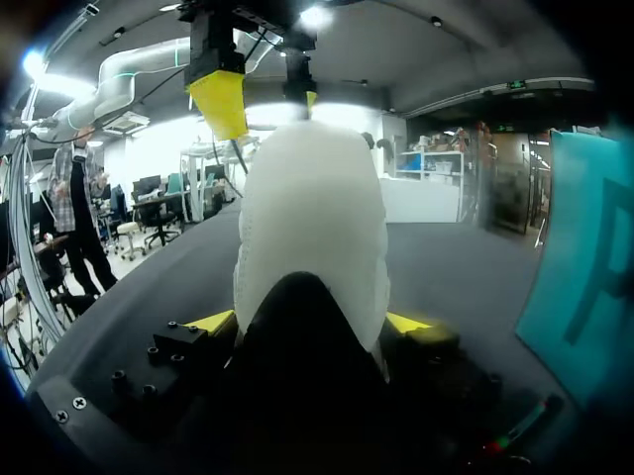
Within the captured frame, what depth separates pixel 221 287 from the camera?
0.628ft

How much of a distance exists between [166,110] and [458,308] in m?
5.167

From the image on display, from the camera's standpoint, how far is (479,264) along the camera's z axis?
219mm

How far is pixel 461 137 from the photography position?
7.828 ft

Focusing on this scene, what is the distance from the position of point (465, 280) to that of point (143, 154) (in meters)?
5.345

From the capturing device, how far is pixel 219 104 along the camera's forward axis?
0.075 m

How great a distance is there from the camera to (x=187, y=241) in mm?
335

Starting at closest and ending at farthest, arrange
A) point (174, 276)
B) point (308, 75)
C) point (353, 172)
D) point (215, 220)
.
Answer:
1. point (353, 172)
2. point (308, 75)
3. point (174, 276)
4. point (215, 220)

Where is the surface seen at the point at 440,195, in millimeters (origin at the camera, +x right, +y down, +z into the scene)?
(327, -112, 443)

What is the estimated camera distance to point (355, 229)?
7.1 centimetres

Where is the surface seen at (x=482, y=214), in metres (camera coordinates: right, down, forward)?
(2.839, -0.424, 2.546)

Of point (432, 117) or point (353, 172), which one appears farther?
point (432, 117)

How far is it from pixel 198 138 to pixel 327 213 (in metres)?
2.151

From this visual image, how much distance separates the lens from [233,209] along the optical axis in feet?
2.219

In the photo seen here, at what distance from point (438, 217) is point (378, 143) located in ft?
15.487

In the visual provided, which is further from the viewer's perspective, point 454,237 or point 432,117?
point 432,117

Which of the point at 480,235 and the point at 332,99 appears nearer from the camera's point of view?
the point at 480,235

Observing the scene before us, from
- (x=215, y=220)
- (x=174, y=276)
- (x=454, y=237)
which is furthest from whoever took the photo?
(x=215, y=220)

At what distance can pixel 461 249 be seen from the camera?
27.6 centimetres

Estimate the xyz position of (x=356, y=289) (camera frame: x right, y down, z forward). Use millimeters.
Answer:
(17, 19, 77)

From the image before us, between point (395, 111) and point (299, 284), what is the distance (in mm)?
5768

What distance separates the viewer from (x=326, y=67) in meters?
3.058

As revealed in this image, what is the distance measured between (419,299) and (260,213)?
16.2 centimetres
